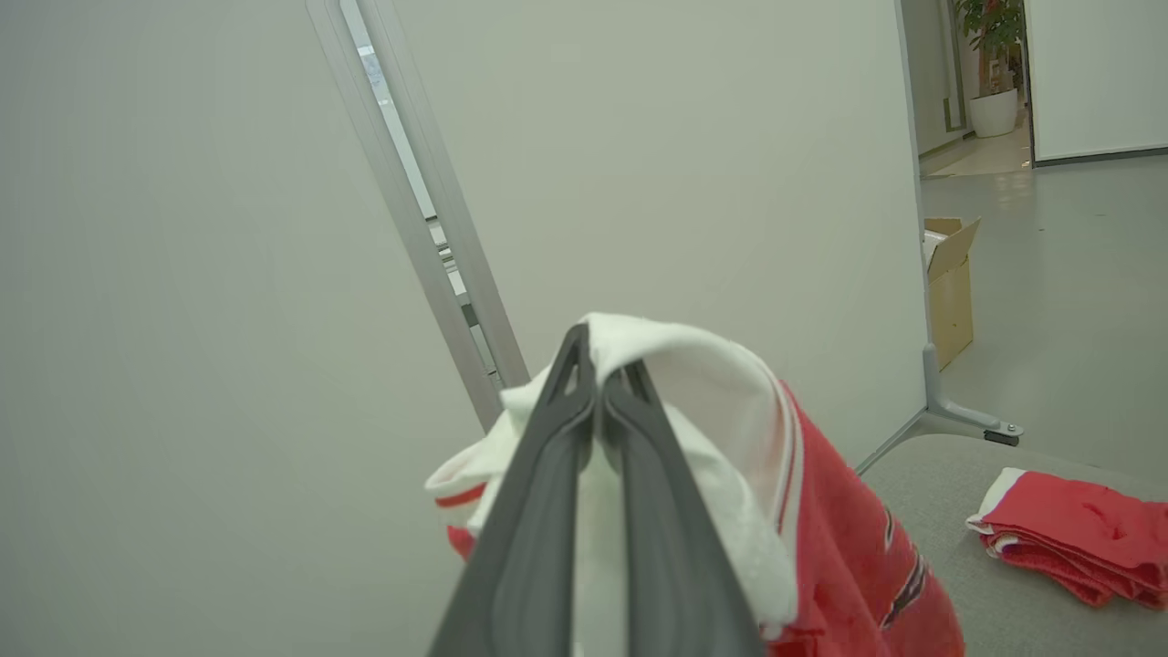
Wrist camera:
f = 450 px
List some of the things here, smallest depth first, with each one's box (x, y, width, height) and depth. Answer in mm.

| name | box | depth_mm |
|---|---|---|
| white partition panel | [0, 0, 482, 657] | 457 |
| white partition panel | [364, 0, 562, 464] | 724 |

